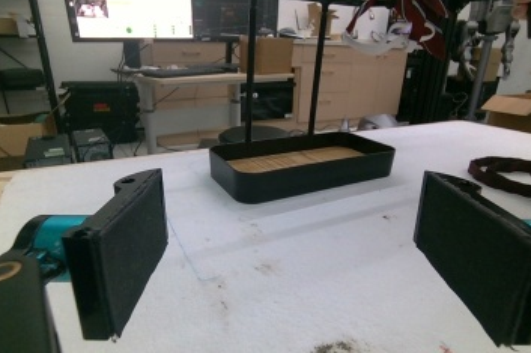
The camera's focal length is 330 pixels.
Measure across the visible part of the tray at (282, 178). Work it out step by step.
True size ≈ 20.2 cm
Edges: (211, 177), (393, 156)
Size in the image = √((393 - 211)² + (177 - 156)²) = 183 px
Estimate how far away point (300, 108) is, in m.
3.025
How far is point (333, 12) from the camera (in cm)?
312.3
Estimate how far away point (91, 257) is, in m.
0.063
